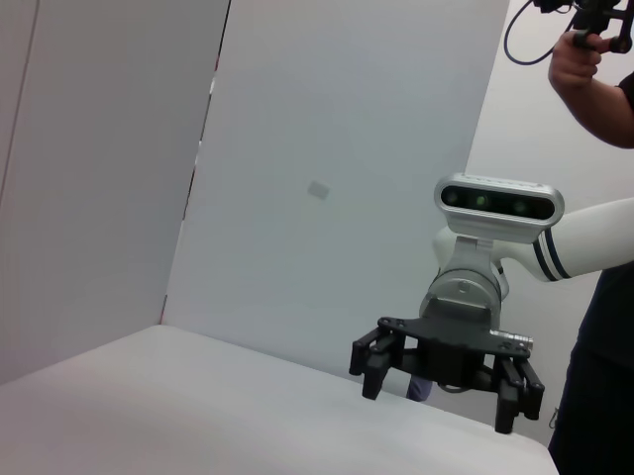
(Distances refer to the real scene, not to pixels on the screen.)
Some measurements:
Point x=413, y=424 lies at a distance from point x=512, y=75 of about 57 inches.
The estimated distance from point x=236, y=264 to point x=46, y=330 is 13 inches.
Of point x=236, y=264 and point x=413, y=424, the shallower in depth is point x=413, y=424.
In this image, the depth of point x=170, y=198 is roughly 36 inches.
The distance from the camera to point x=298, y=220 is 37 inches.
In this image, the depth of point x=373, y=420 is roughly 31 inches.
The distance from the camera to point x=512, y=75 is 76 inches.
